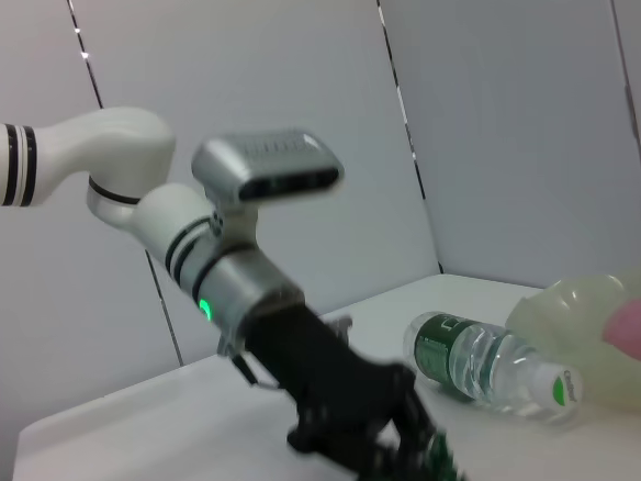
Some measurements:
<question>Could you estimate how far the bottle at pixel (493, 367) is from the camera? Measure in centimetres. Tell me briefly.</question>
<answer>The bottle at pixel (493, 367) has a depth from the camera of 48.0cm.</answer>
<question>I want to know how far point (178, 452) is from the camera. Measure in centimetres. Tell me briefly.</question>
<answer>Measured from the camera, point (178, 452) is 59.3cm away.</answer>
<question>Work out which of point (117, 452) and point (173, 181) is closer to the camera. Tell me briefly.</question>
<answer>Between point (173, 181) and point (117, 452), the nearer to the camera turns out to be point (117, 452).</answer>
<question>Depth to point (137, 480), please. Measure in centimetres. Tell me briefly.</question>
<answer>Point (137, 480) sits 56.0cm from the camera.</answer>
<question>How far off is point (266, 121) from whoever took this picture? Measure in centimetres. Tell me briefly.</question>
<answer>Point (266, 121) appears at a camera distance of 89.3cm.</answer>
